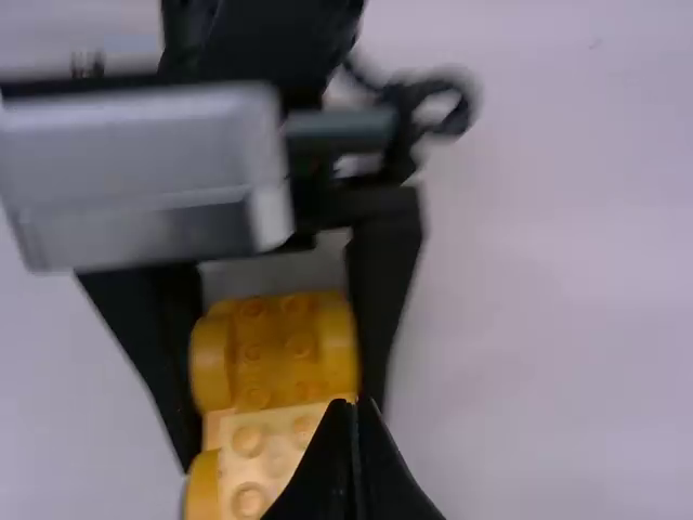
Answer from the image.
Operator: Would you say the spot at pixel (629, 70) or the spot at pixel (658, 145) is farther from the camera?
Robot: the spot at pixel (629, 70)
Operator: Depth-wise, the spot at pixel (588, 132) or the spot at pixel (401, 211): which comes first?
Robot: the spot at pixel (401, 211)
Operator: How far into the scene is the spot at pixel (432, 412), counting from the camera (centimetres)? Round it.
Robot: 16 centimetres
Operator: Guess how far the spot at pixel (122, 239) is from the lens. Answer in centimetres. Round it.
Robot: 8 centimetres
Operator: the depth at the spot at pixel (572, 231) (centimetres)? Round it.
Robot: 21 centimetres
